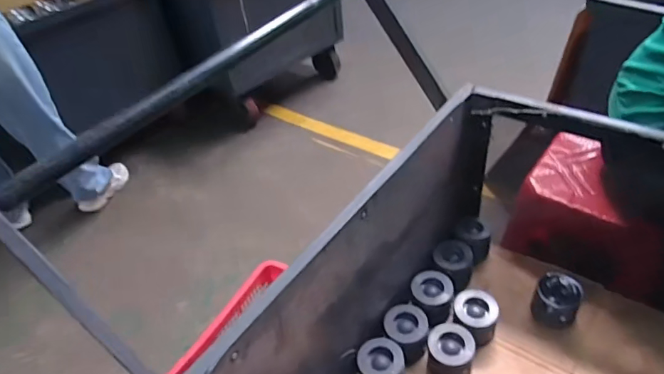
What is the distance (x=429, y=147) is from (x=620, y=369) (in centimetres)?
54.7

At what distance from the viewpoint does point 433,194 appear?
934mm

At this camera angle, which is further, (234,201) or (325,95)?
(325,95)

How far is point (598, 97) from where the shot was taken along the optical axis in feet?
3.89

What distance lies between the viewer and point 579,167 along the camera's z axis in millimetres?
1053

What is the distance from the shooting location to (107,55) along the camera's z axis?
194.4cm

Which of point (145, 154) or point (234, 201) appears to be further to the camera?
point (145, 154)

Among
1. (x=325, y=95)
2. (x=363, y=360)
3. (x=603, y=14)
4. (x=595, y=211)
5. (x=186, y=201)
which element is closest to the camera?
(x=363, y=360)

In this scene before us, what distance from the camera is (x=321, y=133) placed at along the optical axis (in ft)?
6.27

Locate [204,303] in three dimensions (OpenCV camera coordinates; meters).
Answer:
(-0.382, 0.347, 1.390)

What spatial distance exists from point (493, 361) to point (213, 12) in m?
1.48

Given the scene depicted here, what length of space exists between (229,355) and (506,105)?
25.89 inches

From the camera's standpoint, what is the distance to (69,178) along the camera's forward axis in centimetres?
168.9

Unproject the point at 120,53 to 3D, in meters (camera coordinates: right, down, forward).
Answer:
(-0.888, -0.561, 1.952)

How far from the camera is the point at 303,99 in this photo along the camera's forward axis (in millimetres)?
2435

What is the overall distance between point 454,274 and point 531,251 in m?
0.25

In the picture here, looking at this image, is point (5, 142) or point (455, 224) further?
point (5, 142)

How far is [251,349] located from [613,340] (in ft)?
2.36

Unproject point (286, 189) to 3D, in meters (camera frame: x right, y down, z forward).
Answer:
(-0.163, 0.008, 1.647)

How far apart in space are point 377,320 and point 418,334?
0.08 meters

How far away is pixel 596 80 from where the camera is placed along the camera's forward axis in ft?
3.88

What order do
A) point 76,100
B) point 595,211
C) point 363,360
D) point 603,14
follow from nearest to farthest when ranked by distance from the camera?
point 363,360
point 595,211
point 603,14
point 76,100

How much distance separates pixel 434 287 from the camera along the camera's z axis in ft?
3.16
